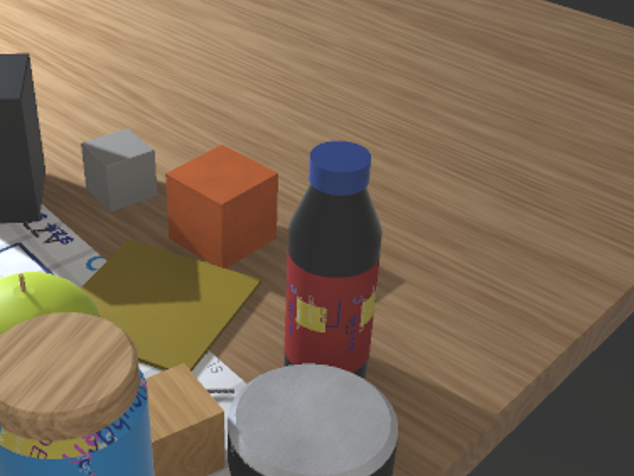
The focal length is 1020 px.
the block seen at (120, 169) distance from viewpoint: 0.692 meters
the spot at pixel (46, 436) distance to camera: 0.371 meters
line length the block seen at (120, 169) to the spot at pixel (194, 319): 0.141 meters
measured depth of the spot at pixel (21, 389): 0.376 meters
the box seen at (0, 137) z distance from camera: 0.648 meters
the jar seen at (73, 461) camera distance: 0.377 meters
proximity winner the spot at pixel (373, 395) vs the spot at pixel (194, 319): the spot at pixel (373, 395)
